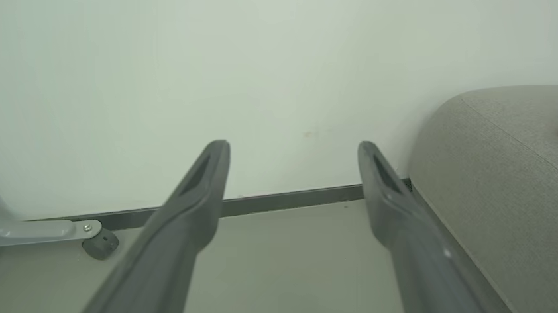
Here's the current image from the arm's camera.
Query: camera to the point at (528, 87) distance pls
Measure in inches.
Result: 25
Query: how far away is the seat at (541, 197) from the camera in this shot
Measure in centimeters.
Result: 44
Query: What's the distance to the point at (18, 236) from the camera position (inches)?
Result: 24
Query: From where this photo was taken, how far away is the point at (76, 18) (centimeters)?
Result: 47
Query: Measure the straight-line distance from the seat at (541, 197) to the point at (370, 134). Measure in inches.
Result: 13
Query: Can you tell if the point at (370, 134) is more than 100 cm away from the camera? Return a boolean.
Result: false
